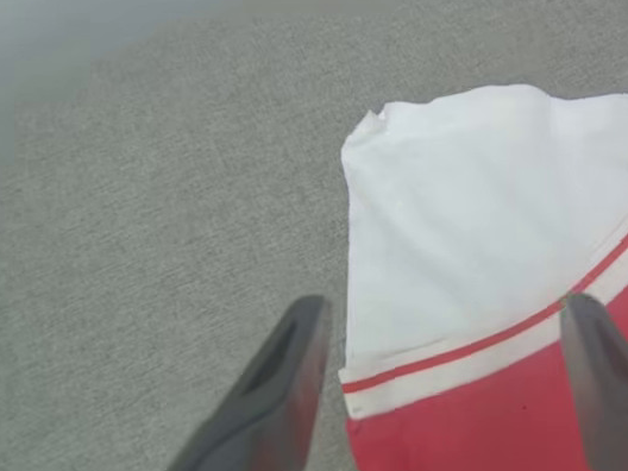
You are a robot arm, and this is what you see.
Camera-to-surface at [42, 231] range, in meters?

approx. 0.29m

Depth check: is the surface at [6, 56] in front of the surface at [459, 296] from the camera's point of view? True or false?

false

How much is the distance from the surface at [459, 296] to the surface at [297, 66], in meters?

approx. 0.15m

Work out which of the surface at [33, 428] and the surface at [415, 23] is closer to the camera.

the surface at [33, 428]

What's the range from the camera to the surface at [297, 66], in meters?

approx. 0.31m

the depth at the surface at [35, 195], in meters?

approx. 0.30m

Estimate the true distance between the surface at [33, 428] and the surface at [415, 23]. Report lengths in meters.

approx. 0.25m

If you measured straight from the surface at [35, 195] to the surface at [42, 231] with a ruler, what would you get, in meters?

approx. 0.02m

